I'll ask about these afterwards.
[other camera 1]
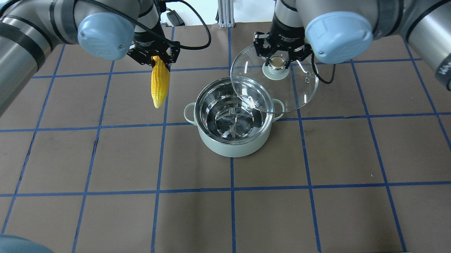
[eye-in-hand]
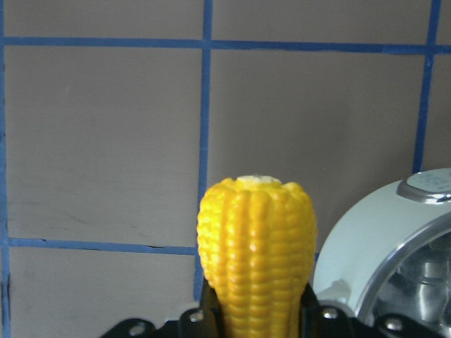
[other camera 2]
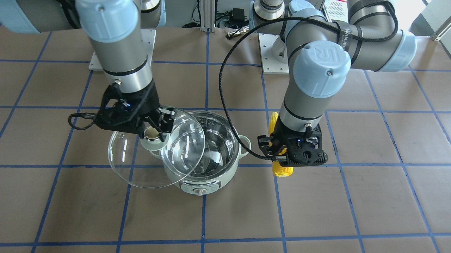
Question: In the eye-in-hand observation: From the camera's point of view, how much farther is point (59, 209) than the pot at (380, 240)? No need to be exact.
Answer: Roughly 129 millimetres

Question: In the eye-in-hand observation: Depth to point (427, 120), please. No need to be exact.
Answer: Roughly 359 millimetres

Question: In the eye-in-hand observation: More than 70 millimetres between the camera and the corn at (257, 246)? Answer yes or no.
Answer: Yes

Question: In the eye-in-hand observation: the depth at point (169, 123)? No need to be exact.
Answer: Roughly 373 millimetres

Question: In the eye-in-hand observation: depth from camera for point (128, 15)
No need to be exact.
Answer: Roughly 363 millimetres

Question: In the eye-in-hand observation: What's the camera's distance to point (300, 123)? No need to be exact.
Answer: Roughly 366 millimetres

